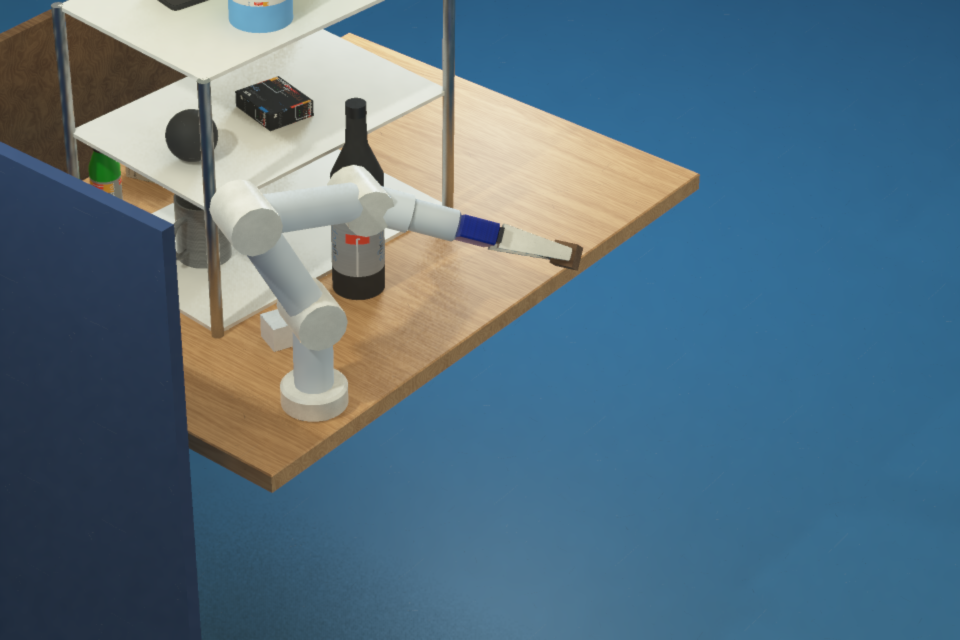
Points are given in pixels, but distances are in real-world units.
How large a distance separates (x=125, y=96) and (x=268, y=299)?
0.723 meters

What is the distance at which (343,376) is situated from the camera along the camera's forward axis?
11.094ft

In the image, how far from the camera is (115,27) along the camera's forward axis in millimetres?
3404

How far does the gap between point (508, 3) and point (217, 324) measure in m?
2.588

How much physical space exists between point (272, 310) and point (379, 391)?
0.813 feet

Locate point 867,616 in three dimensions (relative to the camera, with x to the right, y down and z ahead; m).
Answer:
(0.640, 0.490, 4.161)

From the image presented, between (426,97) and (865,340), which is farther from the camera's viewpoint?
(865,340)

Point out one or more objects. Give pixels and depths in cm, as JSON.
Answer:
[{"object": "box", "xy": [274, 103], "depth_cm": 358.7}]

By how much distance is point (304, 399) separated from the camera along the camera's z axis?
3.337 m

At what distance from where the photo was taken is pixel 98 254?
9.766 ft

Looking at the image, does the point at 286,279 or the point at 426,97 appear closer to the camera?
the point at 286,279

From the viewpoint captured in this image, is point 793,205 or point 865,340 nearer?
point 865,340

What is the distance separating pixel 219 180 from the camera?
346.4 cm

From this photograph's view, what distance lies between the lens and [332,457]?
14.742 feet

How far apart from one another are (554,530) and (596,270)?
818 mm

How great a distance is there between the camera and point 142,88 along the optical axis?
4180 mm

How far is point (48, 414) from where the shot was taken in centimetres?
320.4

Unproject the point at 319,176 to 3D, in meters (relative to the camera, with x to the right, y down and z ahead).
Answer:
(-0.246, -0.220, 3.858)
